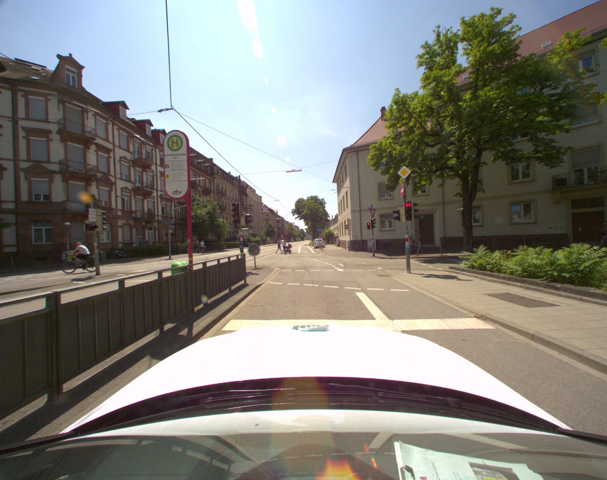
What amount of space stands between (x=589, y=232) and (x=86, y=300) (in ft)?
79.6

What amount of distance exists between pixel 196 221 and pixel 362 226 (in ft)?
83.1

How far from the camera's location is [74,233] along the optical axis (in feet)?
71.1

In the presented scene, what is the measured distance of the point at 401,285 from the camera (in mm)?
7384

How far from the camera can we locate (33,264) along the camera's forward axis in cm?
1995

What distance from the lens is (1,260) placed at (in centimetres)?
1909

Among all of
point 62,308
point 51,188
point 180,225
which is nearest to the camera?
point 62,308

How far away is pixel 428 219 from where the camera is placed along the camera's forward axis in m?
21.0

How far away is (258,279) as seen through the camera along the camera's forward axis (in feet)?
28.7

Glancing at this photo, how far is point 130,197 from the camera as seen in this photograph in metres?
27.7

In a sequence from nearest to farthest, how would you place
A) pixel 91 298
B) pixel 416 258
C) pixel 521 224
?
pixel 91 298 → pixel 416 258 → pixel 521 224

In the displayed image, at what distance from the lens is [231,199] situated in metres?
61.9

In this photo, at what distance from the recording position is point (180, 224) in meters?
37.9

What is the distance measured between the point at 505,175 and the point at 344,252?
14.0 m

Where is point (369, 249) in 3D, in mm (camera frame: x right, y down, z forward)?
(6040, 1060, 22317)

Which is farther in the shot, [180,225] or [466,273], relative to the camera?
[180,225]

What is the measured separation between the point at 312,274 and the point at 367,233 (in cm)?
1424

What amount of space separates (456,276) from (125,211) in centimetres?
3311

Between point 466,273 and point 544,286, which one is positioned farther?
point 466,273

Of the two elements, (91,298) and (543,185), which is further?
(543,185)

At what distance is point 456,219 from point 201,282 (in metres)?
20.9

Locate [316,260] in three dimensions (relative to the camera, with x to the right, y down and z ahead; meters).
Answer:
(0.65, 1.52, 16.00)

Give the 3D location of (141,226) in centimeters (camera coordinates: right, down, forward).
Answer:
(-2165, -149, 2965)
